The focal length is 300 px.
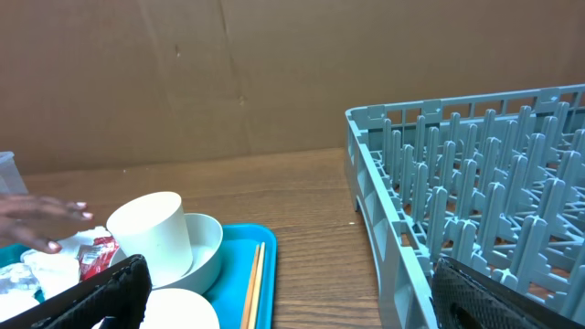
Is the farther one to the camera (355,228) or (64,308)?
(355,228)

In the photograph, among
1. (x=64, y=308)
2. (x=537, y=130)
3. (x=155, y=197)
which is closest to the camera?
(x=64, y=308)

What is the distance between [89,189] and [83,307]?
63.7 centimetres

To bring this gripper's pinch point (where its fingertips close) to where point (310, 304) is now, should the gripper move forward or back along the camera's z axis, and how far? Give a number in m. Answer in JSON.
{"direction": "forward", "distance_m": 0.198}

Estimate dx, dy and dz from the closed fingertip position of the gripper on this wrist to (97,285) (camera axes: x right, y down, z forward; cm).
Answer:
(-4.6, -0.5, -2.4)

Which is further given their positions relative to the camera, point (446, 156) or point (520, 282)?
point (446, 156)

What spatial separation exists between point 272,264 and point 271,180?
21.6cm

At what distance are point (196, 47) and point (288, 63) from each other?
0.174 meters

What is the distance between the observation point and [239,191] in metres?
0.509

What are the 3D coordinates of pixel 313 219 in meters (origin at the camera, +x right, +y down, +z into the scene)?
(0.033, 0.078, 0.412)

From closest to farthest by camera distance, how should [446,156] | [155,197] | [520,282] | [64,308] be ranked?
[64,308], [520,282], [155,197], [446,156]

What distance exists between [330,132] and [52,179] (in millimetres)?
632

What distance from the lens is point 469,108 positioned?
1.658 feet

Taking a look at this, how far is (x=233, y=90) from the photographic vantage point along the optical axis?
580 mm

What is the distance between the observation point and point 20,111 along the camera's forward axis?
2.071ft

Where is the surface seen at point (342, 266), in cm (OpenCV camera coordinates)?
(5.9, 11.5, 33.0)

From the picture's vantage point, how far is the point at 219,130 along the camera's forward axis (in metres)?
0.619

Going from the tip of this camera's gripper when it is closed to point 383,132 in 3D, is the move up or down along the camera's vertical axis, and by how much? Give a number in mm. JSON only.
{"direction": "up", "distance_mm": 86}

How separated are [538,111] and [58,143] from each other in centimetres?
96.1

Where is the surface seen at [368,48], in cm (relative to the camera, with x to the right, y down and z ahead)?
(14.3, -20.8, 53.6)

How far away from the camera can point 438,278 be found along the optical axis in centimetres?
9.1

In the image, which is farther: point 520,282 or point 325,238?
point 325,238

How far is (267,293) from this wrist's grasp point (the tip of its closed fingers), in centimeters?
22.1

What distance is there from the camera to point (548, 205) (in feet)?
0.912

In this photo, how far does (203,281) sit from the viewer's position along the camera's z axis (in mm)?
303

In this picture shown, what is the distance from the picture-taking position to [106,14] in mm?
531

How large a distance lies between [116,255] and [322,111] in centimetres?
41.9
